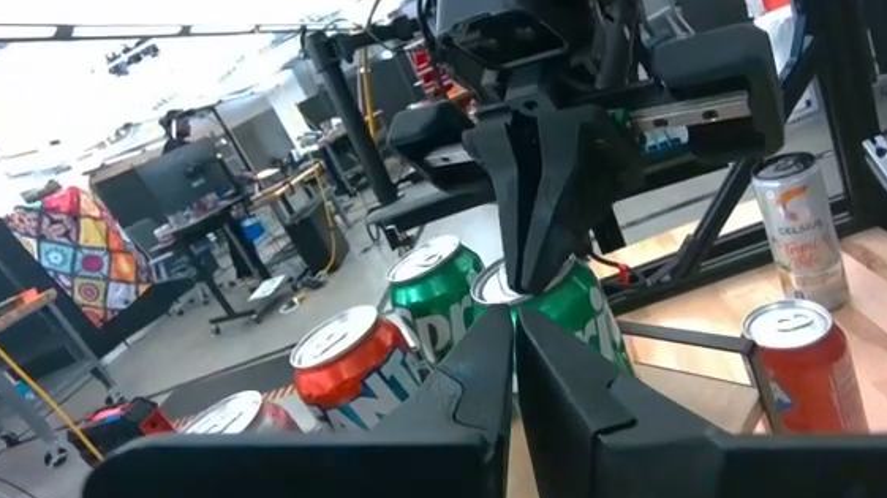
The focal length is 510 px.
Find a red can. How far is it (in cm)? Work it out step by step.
Pixel: (354, 359)
Endpoints: (308, 405), (401, 333)
Size in pixels = sqrt((401 - 308)^2 + (405 - 333)^2) = 118 px
Actual size ≈ 6.0 cm
Depth = focal length * actual size / size in pixels = 510 * 6.0 / 118 = 25.9 cm
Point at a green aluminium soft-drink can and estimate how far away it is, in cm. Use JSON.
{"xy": [432, 277], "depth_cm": 31.0}
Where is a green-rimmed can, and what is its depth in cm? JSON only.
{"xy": [573, 304], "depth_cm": 21.7}
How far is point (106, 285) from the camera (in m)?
4.833
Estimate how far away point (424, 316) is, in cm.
31.4
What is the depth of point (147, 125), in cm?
477.2
